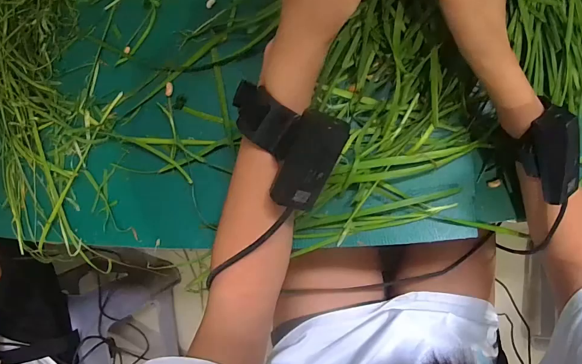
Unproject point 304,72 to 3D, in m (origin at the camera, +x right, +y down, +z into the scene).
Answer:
(0.009, -0.077, 0.252)

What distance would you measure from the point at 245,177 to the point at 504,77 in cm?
21.4

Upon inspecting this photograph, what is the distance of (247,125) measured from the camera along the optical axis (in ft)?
0.882

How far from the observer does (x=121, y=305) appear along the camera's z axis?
0.845 meters

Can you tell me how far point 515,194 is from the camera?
0.995 ft

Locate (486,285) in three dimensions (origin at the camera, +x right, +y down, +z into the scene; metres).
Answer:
(0.267, 0.145, 0.443)

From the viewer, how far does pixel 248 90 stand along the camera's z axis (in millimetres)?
269

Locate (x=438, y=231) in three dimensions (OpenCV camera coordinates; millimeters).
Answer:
(137, 47, 323)

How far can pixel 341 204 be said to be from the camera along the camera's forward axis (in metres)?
0.332

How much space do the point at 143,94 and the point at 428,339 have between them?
0.446m

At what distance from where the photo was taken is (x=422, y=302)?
438mm

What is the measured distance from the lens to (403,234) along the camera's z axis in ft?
1.080

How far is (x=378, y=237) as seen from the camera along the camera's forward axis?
0.331m

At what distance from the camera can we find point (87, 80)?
15.25 inches

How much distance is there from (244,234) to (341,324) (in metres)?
0.232

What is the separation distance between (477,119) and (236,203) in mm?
237
